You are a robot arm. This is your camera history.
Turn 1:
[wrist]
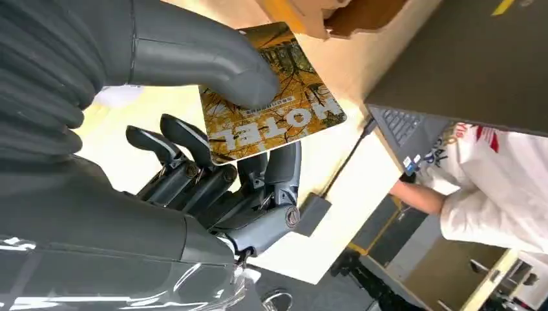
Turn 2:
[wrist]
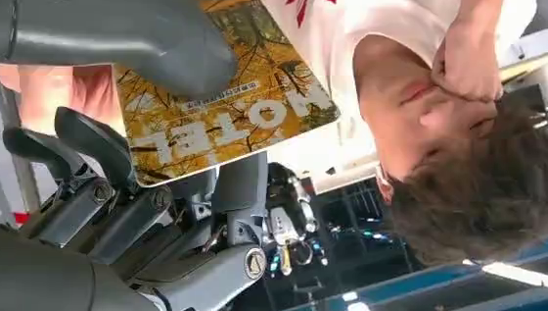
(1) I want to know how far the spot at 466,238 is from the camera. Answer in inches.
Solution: 20.2 inches
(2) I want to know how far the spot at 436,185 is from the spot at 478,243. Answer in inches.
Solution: 3.2 inches
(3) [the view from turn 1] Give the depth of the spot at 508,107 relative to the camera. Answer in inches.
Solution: 9.3 inches
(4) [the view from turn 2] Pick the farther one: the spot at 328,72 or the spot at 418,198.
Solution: the spot at 328,72
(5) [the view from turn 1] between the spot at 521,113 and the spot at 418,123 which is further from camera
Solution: the spot at 418,123
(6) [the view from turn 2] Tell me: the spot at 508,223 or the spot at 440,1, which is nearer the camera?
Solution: the spot at 508,223
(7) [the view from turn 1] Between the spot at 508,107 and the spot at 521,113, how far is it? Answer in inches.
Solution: 0.5 inches
